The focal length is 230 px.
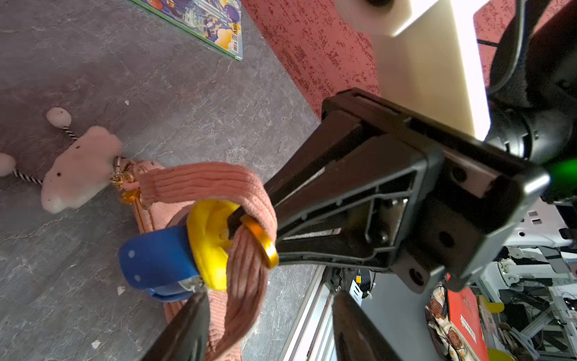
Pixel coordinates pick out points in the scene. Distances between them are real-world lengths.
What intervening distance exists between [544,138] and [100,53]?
1.591 ft

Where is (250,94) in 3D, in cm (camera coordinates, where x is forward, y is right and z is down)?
(52.4, -8.9, -18.4)

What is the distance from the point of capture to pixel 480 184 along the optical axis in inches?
3.72

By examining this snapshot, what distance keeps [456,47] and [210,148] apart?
0.375 meters

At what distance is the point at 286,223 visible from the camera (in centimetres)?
9.9

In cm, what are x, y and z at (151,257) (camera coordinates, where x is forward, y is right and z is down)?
(12.5, -7.6, 4.0)

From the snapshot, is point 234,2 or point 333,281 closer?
point 333,281

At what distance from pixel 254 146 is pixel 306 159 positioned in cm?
37.8

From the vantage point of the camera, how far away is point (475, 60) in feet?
0.297

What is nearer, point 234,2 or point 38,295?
point 38,295

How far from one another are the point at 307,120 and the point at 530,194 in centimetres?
59.0

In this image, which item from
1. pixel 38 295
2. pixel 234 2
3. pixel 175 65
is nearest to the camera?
pixel 38 295

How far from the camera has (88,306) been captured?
23.6cm

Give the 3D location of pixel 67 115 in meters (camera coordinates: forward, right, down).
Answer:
(0.268, -0.276, -0.076)

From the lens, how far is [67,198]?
0.227m

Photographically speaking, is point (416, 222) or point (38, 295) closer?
point (416, 222)

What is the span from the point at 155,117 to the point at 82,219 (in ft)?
0.555

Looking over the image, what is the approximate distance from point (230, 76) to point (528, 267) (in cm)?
140.6

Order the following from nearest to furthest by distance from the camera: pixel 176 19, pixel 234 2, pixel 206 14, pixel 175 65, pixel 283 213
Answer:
pixel 283 213 < pixel 175 65 < pixel 176 19 < pixel 206 14 < pixel 234 2

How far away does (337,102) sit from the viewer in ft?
0.434

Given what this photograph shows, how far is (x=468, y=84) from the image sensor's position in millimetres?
93

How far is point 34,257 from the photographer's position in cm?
21.8

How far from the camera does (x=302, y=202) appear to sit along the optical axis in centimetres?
10.0
